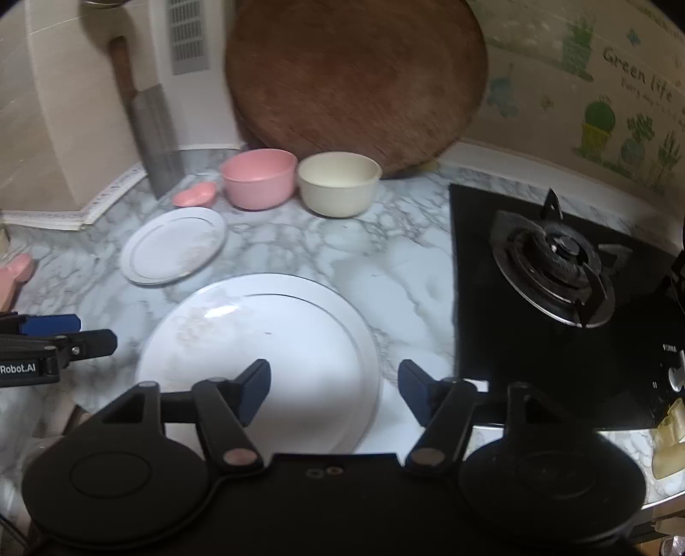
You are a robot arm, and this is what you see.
Are the camera and pixel column 412, row 303 separated by more than 700 millimetres? Yes or no?
no

Please tell me the depth of the stove located at column 557, row 274 as seen from the camera. A rough figure will do. Don't use digits.
three hundred fourteen millimetres

Along the viewing direction, how far away is pixel column 246, row 287? A rough figure will do. Don't use digits.
two hundred ninety-eight millimetres

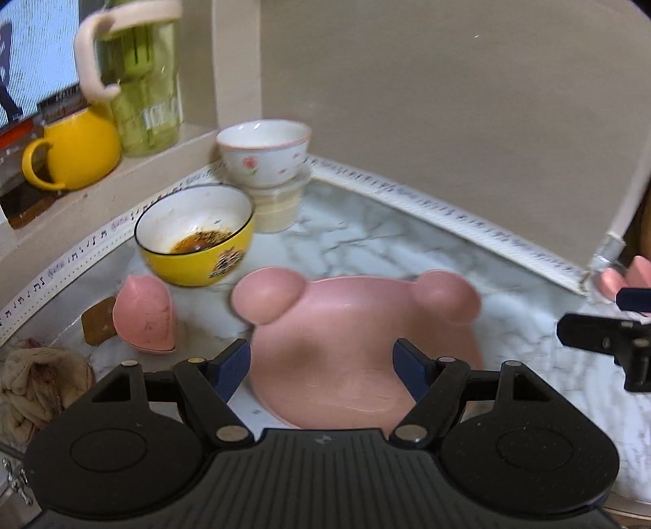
Are the camera and the yellow bowl located at column 195, row 240 separated by more than 700 millimetres? Yes or no?
no

Please tell me the depth of the marble counter located at column 365, row 236 as seen from the camera. A rough figure will do. Don't use digits.
three hundred ninety-four millimetres

Along the viewing direction, how far away is pixel column 304, row 412? A rough figure will do. Don't use digits.
two hundred eleven millimetres

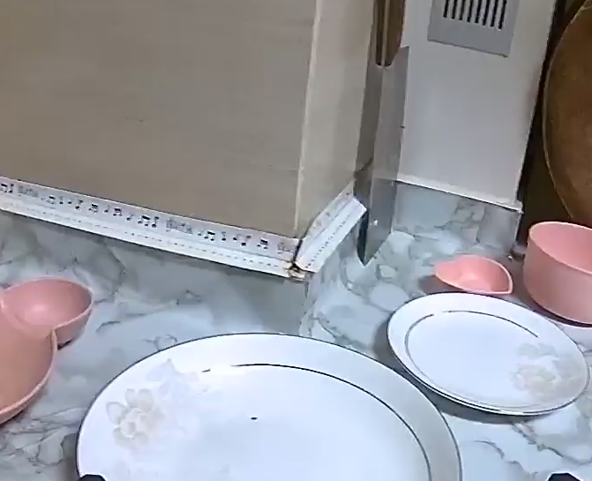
Are the camera and the small white plate located at column 488, row 352 separated by more than 1000 millimetres? Yes or no?
no

Please tell me the depth of the large white plate located at column 268, row 462 as seen from the camera. A rough figure will do. Don't use digits.
three hundred sixty-six millimetres

Along the viewing direction, how far away is pixel column 578, row 370? A rough figure will do. Don't use digits.
four hundred fifty-eight millimetres

